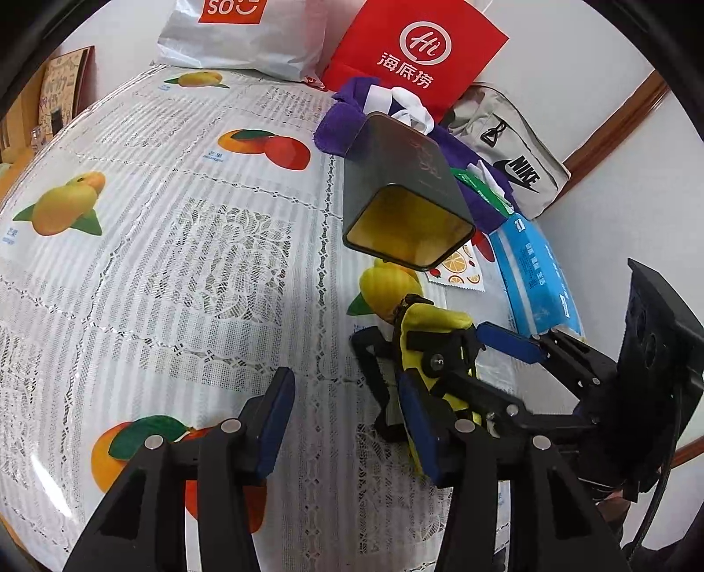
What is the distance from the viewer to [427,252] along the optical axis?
0.627 ft

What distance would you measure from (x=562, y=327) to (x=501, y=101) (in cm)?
43.4

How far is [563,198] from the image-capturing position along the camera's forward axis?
0.594 m

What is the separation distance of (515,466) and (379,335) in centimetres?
10.9

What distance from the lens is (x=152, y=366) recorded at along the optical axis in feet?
0.317

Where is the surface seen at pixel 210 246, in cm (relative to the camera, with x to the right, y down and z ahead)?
(-7.8, -3.4, 13.7)

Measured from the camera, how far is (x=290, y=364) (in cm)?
13.0

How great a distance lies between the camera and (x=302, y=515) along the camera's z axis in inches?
3.84

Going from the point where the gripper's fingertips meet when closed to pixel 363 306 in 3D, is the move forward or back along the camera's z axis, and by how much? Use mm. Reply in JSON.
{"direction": "forward", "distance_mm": 37}

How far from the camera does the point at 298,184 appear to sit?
0.192 metres

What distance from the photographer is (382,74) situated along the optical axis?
31.6 centimetres

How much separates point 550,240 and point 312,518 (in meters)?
0.905

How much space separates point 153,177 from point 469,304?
0.273 meters

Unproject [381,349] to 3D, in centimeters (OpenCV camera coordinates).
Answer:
(1.9, 2.5, 15.5)

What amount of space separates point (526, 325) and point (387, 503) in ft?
0.754

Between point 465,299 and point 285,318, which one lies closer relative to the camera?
point 285,318

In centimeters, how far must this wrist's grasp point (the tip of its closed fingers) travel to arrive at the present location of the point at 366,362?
2.1

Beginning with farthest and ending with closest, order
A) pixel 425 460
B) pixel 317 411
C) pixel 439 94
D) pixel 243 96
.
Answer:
pixel 439 94 > pixel 243 96 > pixel 317 411 > pixel 425 460

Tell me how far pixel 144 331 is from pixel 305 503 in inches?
4.37

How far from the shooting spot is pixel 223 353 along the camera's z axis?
11.6cm

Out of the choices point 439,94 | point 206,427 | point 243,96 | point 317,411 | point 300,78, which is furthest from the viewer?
point 439,94

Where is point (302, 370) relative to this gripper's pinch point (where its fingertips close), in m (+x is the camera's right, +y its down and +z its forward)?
(-0.023, -0.002, 0.001)

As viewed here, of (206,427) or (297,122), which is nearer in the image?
(206,427)

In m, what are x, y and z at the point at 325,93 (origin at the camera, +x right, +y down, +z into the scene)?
(-0.033, -0.323, 0.317)

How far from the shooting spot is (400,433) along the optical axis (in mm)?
138

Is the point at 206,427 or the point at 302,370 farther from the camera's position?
the point at 302,370

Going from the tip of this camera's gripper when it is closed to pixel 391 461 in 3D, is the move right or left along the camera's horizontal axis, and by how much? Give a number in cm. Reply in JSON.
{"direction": "right", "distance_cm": 2.4}
